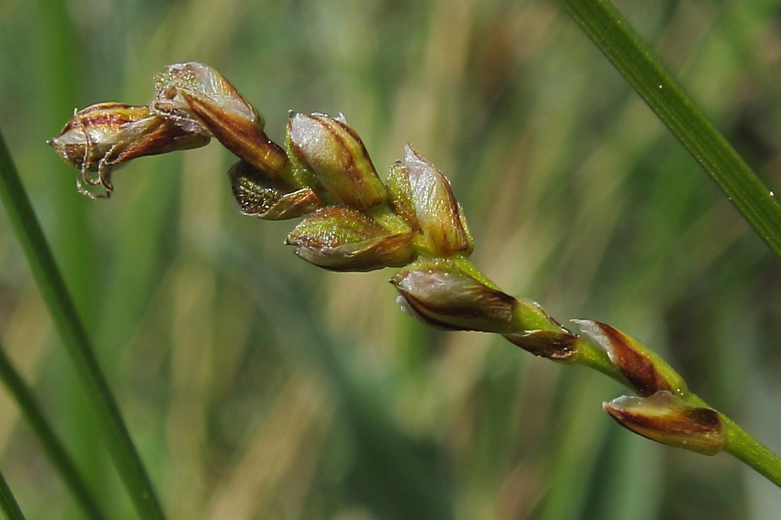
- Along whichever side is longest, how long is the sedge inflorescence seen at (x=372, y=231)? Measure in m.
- 0.017 meters or so.
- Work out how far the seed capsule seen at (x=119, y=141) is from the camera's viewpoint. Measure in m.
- Its depth is about 0.034 meters.
